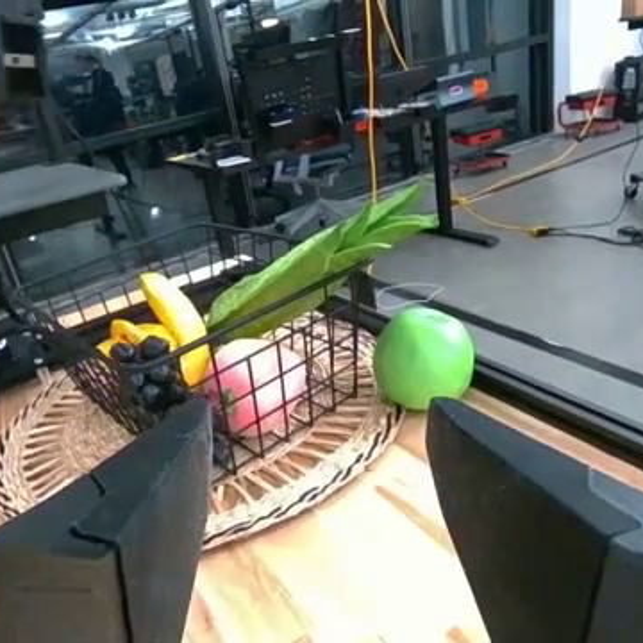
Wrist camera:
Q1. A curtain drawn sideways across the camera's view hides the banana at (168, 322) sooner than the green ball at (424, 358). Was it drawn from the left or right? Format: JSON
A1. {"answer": "left"}

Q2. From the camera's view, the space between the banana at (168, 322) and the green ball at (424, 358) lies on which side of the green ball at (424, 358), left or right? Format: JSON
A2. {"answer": "left"}

